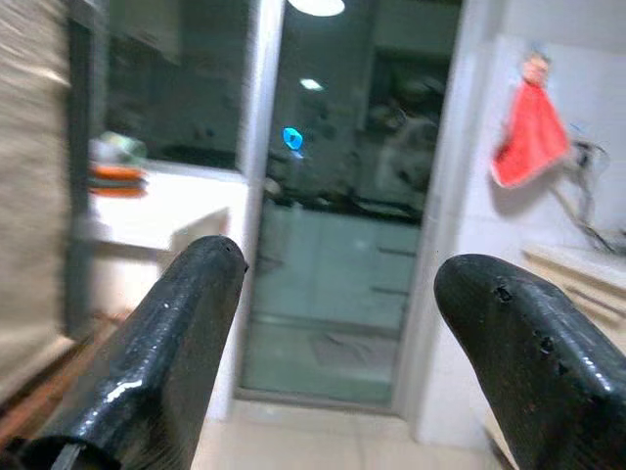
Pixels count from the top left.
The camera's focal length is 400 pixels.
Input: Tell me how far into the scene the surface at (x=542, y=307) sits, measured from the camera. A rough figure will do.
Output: Depth: 7 cm.
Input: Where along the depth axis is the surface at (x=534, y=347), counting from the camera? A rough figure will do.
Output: It's roughly 7 cm from the lens.
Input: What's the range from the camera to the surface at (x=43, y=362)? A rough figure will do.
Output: Depth: 45 cm.
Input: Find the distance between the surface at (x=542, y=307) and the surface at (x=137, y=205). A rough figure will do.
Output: 86 cm or so.
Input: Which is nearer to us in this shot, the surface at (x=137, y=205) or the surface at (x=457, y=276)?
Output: The closer one is the surface at (x=457, y=276).
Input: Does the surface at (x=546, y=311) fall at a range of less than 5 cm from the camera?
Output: no
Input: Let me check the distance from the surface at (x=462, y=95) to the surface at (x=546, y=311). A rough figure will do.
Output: About 115 cm.
